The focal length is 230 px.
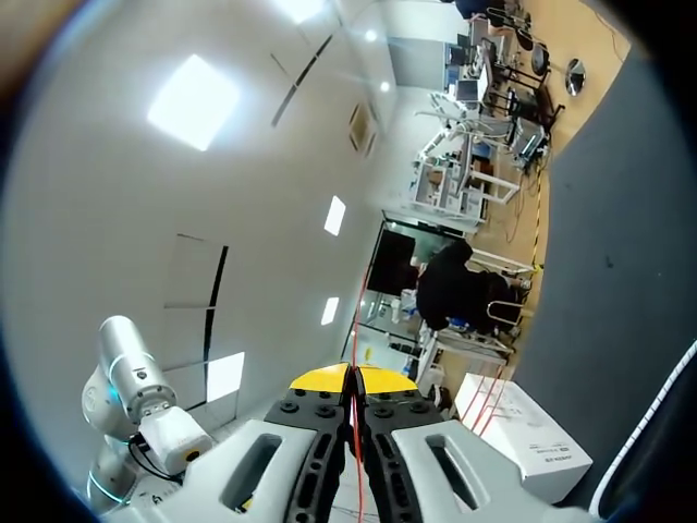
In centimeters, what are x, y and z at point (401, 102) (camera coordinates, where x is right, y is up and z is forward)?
(112.0, 389.6, 439.6)

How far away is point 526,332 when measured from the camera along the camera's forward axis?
4.588 feet

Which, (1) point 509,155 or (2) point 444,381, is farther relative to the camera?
(2) point 444,381

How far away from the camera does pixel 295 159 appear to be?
2407mm

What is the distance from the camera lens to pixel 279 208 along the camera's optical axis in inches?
96.14

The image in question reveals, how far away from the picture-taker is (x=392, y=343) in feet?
16.825

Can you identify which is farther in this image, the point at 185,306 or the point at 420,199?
the point at 420,199

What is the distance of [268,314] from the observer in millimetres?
2808

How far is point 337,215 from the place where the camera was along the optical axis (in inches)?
150.88

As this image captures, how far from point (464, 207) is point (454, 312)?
3.391 m

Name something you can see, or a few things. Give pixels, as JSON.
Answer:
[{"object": "tape", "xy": [355, 340]}]

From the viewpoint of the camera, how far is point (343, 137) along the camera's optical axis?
3215 millimetres

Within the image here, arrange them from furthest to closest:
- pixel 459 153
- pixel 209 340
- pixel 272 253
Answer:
pixel 459 153 > pixel 272 253 > pixel 209 340

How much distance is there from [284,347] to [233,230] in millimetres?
2244

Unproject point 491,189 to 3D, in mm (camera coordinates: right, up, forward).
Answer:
(2497, 1405, 3474)

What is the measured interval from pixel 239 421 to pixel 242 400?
344 mm

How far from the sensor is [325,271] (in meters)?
4.054

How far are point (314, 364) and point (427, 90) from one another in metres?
6.999
